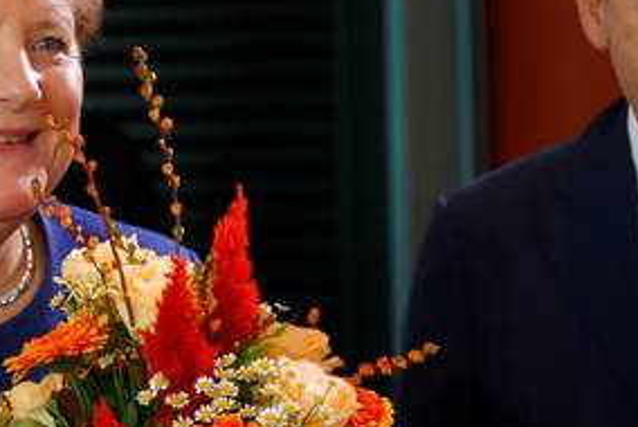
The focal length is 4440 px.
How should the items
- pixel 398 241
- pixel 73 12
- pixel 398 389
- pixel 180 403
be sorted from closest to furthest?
pixel 180 403
pixel 73 12
pixel 398 389
pixel 398 241

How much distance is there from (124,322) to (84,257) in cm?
11

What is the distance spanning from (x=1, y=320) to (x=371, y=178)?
356cm

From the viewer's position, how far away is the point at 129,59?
330 inches

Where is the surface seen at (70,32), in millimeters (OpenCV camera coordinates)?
(-242, -176, 4320)

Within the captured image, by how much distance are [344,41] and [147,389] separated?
173 inches

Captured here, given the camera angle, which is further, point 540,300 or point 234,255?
point 540,300

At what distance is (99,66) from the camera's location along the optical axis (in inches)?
327

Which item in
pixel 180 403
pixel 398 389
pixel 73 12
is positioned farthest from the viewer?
pixel 398 389

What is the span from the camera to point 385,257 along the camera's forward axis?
7.98m

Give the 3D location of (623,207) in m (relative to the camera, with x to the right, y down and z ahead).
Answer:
(0.33, -0.01, 4.87)

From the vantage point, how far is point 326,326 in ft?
26.5

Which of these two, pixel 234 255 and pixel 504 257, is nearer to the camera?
pixel 234 255

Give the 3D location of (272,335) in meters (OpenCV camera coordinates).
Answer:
(-0.04, 0.10, 3.72)

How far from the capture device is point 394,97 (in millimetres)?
7806

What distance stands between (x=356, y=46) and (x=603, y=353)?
10.4 ft

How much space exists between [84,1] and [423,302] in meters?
0.78

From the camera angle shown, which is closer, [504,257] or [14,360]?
[14,360]

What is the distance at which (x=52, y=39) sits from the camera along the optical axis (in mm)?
4284

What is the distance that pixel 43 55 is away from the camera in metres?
4.27

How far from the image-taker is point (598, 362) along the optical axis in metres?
4.80

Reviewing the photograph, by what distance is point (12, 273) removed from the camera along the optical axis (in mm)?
4527

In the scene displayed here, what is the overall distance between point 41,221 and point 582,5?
745 millimetres
